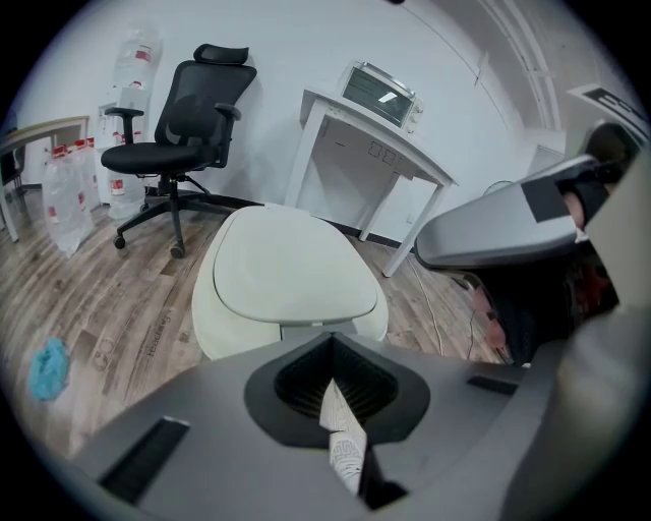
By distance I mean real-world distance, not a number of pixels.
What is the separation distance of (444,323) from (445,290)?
1.775ft

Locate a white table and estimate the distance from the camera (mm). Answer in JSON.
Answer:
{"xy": [376, 132], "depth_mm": 478}

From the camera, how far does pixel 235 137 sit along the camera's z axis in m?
0.75

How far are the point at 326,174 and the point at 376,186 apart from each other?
0.43 m

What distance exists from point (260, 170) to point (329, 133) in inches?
22.32

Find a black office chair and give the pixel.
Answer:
(178,132)

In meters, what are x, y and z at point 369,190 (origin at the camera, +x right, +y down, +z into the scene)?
(0.340, -0.558, 1.167)

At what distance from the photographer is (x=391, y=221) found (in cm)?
139.3

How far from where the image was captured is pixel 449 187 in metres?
0.67

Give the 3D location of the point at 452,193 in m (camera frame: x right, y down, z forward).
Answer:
(1.322, -0.696, 1.297)

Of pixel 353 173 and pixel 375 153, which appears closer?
pixel 375 153

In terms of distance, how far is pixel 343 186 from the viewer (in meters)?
1.11

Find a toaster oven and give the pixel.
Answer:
(381, 95)

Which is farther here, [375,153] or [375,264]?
[375,264]

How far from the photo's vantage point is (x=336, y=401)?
37.4 centimetres

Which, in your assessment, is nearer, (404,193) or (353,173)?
(353,173)

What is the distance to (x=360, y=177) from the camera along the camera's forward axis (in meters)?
1.09

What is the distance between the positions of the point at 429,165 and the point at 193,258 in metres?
1.17

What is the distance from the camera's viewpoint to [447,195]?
51.41 inches

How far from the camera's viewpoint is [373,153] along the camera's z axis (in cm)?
69.9
